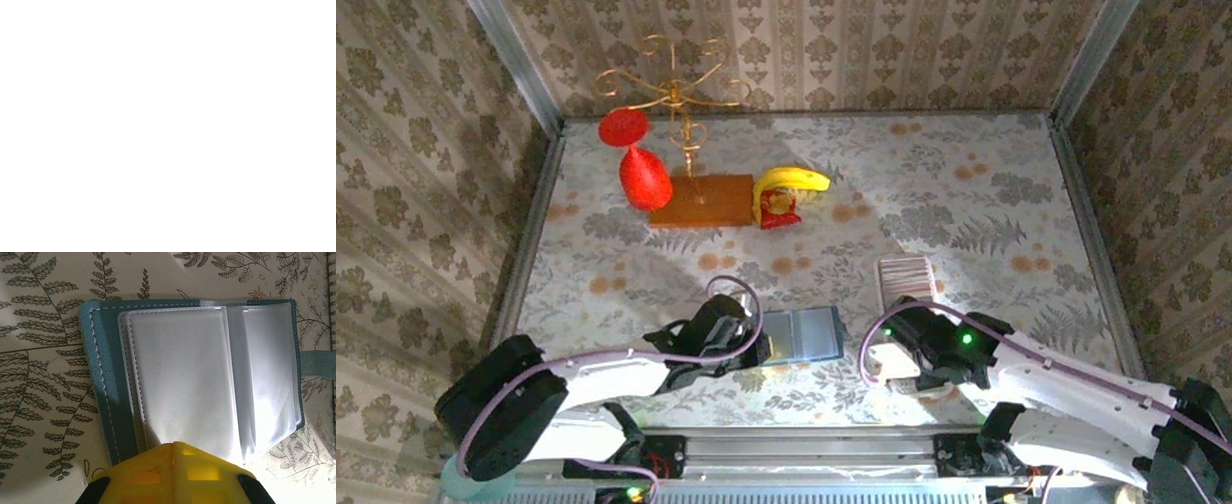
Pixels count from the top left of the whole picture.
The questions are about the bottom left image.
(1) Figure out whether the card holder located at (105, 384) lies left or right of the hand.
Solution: Left
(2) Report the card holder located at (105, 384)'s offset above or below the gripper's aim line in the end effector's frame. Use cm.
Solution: Up 3.4 cm
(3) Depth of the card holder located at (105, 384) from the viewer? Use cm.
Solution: Roughly 8.2 cm
